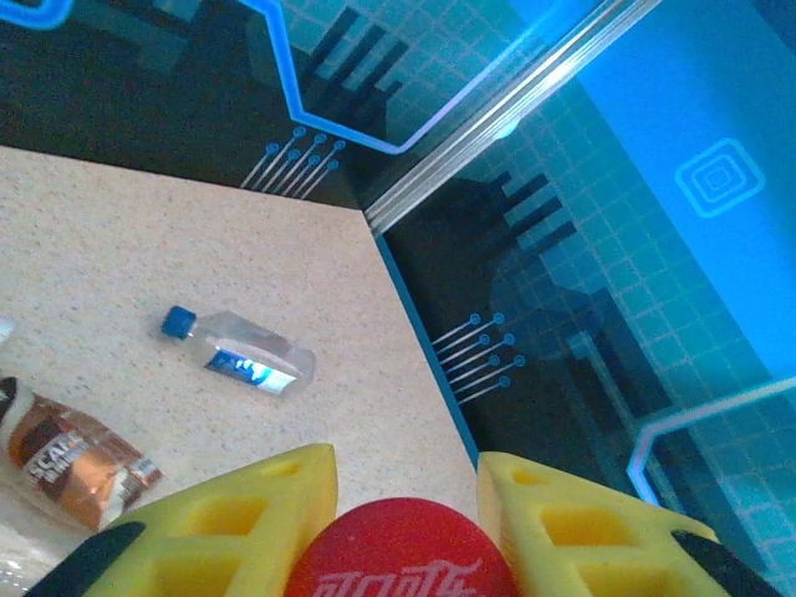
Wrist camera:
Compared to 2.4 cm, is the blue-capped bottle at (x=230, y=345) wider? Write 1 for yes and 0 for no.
1

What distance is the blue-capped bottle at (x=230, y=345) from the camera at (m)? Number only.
0.487

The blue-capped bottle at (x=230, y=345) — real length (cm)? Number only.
16.1

